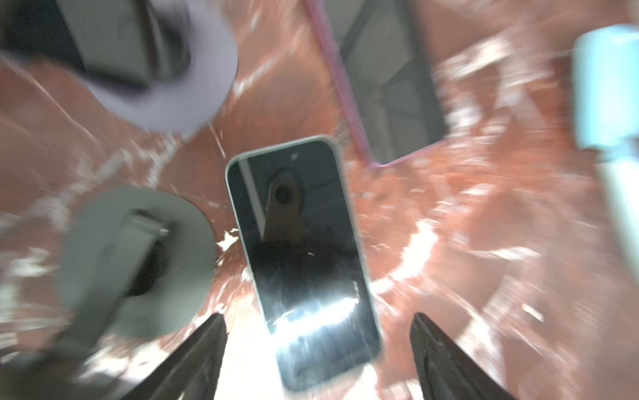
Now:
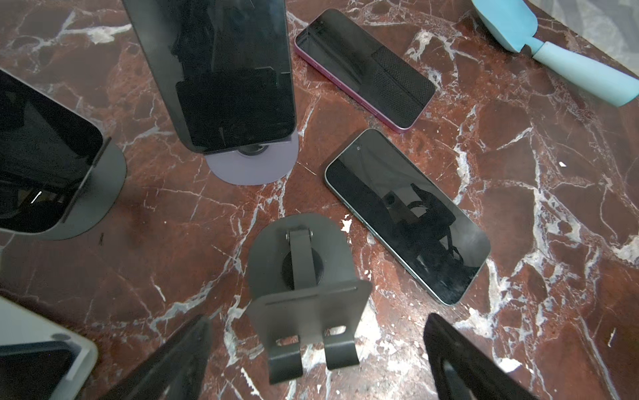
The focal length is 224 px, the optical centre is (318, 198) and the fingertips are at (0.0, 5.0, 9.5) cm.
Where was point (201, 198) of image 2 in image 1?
[50, 101]
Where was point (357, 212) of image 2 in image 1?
[244, 235]
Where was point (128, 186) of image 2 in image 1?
out of view
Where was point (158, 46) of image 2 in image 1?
out of view
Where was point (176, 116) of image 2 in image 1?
out of view
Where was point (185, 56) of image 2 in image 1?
out of view
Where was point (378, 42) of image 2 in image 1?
[421, 21]
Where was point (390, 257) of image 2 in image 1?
[257, 305]
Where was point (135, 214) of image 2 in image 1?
out of view
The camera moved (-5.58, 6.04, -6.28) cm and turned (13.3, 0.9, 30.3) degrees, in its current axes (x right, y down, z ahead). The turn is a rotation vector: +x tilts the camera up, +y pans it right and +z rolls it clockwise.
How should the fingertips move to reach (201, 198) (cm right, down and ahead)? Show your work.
In image 1: (50, 101)
Lens distortion: small
Corrected for the turn = (50, 101) rotated by (-13.3, -0.9, -30.3) degrees = (42, 303)
Parallax in x = 42 - 201 = -159 px
Pixels from centre = 42 - 318 = -276 px
Depth = (focal length * move right - pixels from centre * move ahead) / parallax = (224 * (-5.58) - (-276) * (-6.28)) / (-159) = (-1249.92 - 1733.28) / (-159) = -2983.2 / (-159) = 18.8 cm
Right of the camera = (x - centre x) * depth / focal length = (201 - 318) * 18.8 / 224 = -9.8 cm
Down from the camera = (y - centre y) * depth / focal length = (198 - 198) * 18.8 / 224 = 0.0 cm
Offset = (right, down, depth) - fingertips = (-9.8, 0.0, 18.8) - (0.0, 5.0, 9.5) = (-9.8, -5.0, 9.3) cm
Between the fingers? no
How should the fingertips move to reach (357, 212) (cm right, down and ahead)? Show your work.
In image 1: (244, 235)
Lens distortion: small
Corrected for the turn = (244, 235) rotated by (-13.3, -0.9, -30.3) degrees = (279, 327)
Parallax in y = 327 - 212 = 115 px
Pixels from centre = 327 - 198 = 129 px
Depth = (focal length * move down - pixels from centre * move ahead) / parallax = (224 * 6.04 - 129 * (-6.28)) / 115 = (1352.96 - (-810.12)) / 115 = 2163.08 / 115 = 18.8 cm
Right of the camera = (x - centre x) * depth / focal length = (357 - 318) * 18.8 / 224 = 3.3 cm
Down from the camera = (y - centre y) * depth / focal length = (212 - 198) * 18.8 / 224 = 1.2 cm
Offset = (right, down, depth) - fingertips = (3.3, 1.2, 18.8) - (0.0, 5.0, 9.5) = (3.3, -3.8, 9.3) cm
Between the fingers? no
